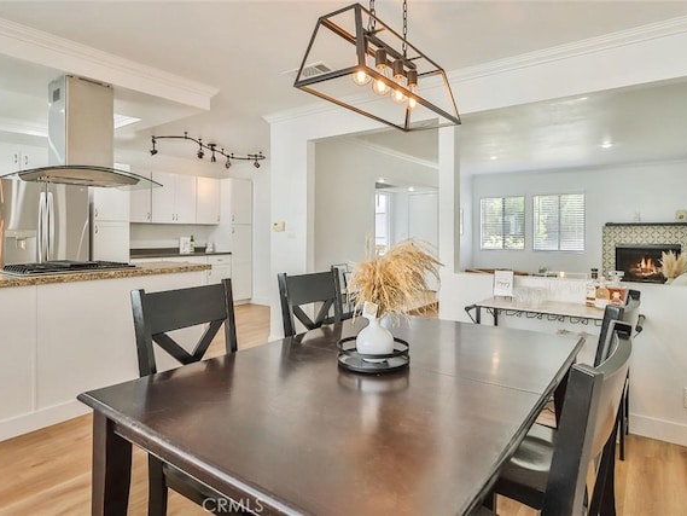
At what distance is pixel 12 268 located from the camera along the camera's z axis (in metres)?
2.91

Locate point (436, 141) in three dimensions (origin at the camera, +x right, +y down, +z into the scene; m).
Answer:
(1.23, -1.54, 5.64)

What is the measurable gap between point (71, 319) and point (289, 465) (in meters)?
2.50

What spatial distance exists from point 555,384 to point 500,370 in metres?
0.18

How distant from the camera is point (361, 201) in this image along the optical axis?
5.82 metres

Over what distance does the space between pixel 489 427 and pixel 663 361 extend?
92.4 inches

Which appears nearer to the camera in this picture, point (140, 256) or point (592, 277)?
point (592, 277)

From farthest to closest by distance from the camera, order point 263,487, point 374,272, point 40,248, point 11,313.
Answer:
point 40,248 > point 11,313 > point 374,272 > point 263,487

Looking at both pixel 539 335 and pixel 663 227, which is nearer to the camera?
pixel 539 335

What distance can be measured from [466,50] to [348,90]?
1124 mm

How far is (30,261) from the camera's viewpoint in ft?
14.2

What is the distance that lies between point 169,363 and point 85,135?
1.83 meters

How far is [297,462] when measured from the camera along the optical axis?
0.88 metres

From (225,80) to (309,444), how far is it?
10.8ft

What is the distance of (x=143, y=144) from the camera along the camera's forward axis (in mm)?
5719

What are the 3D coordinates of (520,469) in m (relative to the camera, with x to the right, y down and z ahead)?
(0.55, 0.66, 1.33)

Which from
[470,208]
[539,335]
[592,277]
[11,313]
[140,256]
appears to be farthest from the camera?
[470,208]

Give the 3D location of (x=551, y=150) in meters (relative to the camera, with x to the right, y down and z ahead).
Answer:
(3.05, -1.58, 6.28)

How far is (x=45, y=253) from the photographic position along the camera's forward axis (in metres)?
4.31

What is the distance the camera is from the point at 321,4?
2.33 m

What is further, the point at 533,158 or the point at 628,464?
the point at 533,158

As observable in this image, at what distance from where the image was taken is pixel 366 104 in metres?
3.89

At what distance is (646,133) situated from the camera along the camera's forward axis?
528 cm
